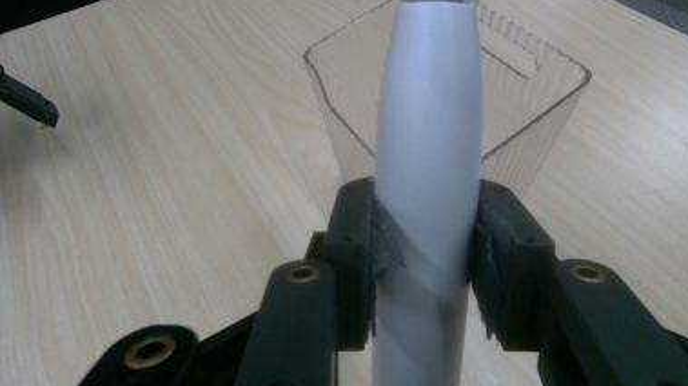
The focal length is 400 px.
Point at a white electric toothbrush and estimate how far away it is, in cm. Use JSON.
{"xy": [429, 129], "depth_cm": 8.4}
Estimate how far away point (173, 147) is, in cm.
31.0
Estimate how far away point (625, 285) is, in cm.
6.6
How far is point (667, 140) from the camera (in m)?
0.29
